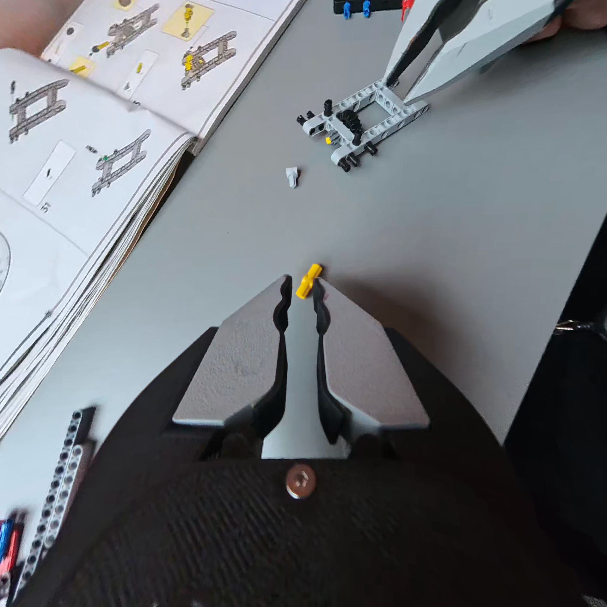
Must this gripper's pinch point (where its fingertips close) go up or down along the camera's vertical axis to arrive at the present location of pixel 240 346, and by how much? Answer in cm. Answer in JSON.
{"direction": "down", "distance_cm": 2.9}

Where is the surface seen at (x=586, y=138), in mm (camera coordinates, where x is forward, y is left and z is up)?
(178, -198, 115)

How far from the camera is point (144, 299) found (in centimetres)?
18.5

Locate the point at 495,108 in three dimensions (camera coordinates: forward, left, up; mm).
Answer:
(189, -143, 145)

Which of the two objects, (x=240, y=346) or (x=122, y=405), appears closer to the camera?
(x=240, y=346)

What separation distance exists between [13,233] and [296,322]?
0.767 feet

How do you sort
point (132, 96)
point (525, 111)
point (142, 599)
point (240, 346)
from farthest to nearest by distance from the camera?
1. point (132, 96)
2. point (525, 111)
3. point (240, 346)
4. point (142, 599)

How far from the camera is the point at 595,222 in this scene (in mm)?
167

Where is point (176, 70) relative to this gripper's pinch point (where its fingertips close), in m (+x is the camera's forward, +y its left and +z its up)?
(0.065, 0.108, 0.184)

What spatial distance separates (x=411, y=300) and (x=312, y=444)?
0.111m

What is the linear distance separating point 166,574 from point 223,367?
4.5 centimetres

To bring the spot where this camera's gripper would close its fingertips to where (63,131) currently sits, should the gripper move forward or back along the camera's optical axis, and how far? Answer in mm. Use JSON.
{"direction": "forward", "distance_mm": 51}

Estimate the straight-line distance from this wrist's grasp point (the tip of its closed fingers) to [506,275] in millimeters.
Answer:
133

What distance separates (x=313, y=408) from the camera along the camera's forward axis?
0.161 metres

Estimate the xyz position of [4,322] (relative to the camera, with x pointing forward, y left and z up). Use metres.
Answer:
(0.186, 0.219, -0.014)

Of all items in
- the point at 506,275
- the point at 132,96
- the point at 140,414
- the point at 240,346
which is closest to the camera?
the point at 140,414

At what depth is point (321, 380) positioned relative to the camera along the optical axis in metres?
0.076

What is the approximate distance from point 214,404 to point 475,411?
0.069 meters

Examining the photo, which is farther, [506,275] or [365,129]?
[365,129]

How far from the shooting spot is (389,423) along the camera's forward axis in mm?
64

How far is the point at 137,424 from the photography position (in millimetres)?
64

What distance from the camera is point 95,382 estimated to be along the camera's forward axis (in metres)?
0.176

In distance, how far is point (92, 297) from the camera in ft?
0.613

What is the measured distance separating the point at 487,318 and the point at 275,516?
0.561 ft

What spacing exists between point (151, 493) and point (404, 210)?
195mm

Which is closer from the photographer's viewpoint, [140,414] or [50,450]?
[140,414]

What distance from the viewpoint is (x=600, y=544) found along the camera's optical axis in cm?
18.5
